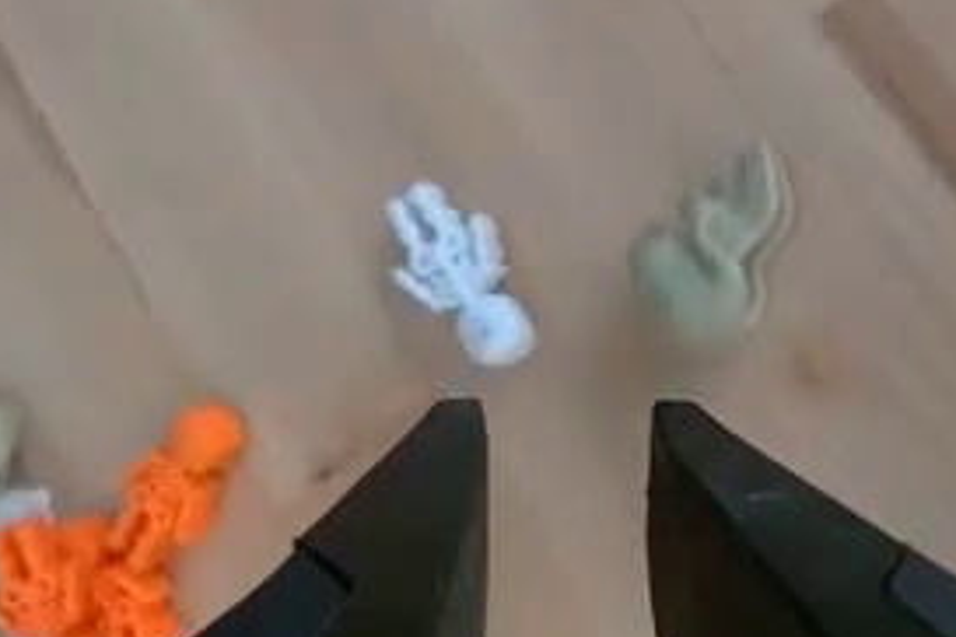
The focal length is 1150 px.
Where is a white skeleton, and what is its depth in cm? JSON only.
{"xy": [460, 278], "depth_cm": 19.6}
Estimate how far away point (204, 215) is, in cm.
22.5
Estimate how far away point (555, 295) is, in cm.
20.0
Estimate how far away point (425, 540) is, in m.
0.076
